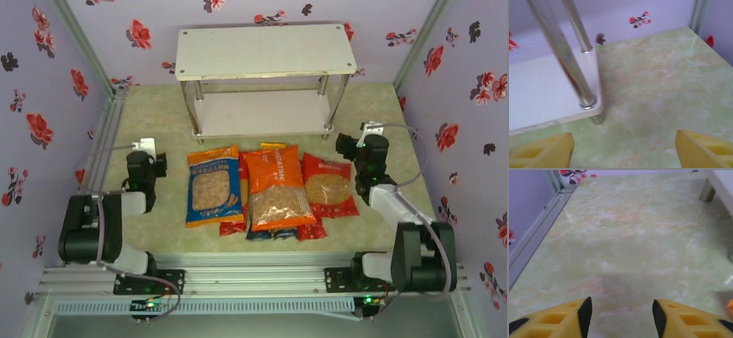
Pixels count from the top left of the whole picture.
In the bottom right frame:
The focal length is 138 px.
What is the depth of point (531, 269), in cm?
21.6
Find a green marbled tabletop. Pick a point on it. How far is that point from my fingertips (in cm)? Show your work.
Where the fingertips would meet: at (622, 296), depth ~ 9.5 cm
Green marbled tabletop: at (624, 240), depth ~ 23.5 cm
Forward = object depth - fingertip depth = 23.5 - 9.5 = 14.0 cm
Right of the fingertips ~ 0.5 cm
Down from the fingertips ~ -5.3 cm
Straight-line distance = sqrt(forward**2 + right**2 + down**2) = sqrt(14.0**2 + 0.5**2 + (-5.3)**2) = 15.0 cm
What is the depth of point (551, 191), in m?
0.423
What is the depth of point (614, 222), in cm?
26.7
